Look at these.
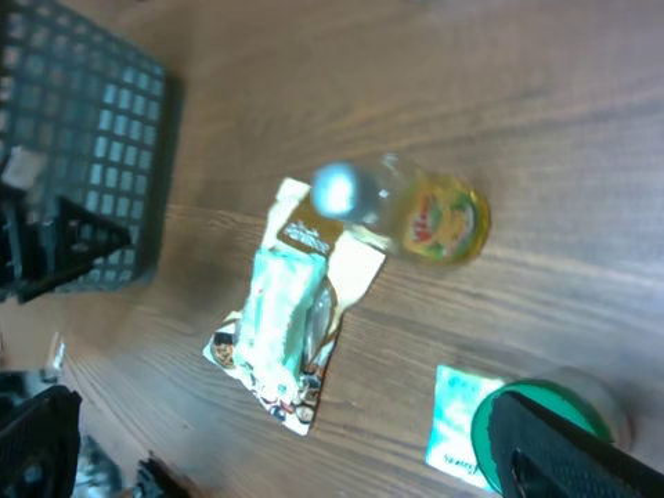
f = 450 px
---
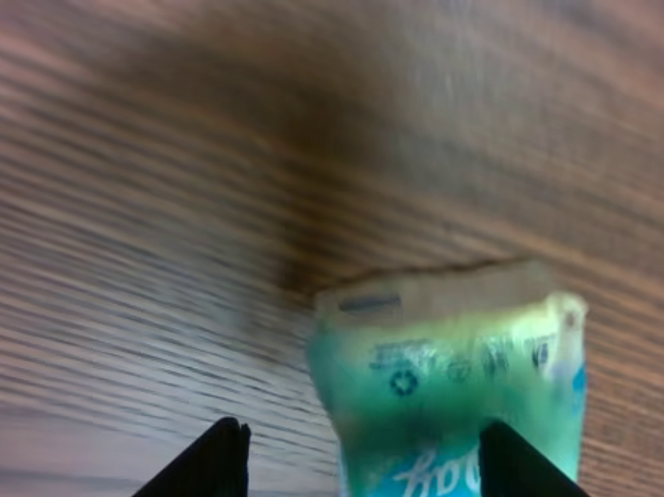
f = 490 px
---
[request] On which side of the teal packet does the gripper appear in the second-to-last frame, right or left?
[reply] Left.
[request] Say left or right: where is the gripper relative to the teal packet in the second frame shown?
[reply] Left.
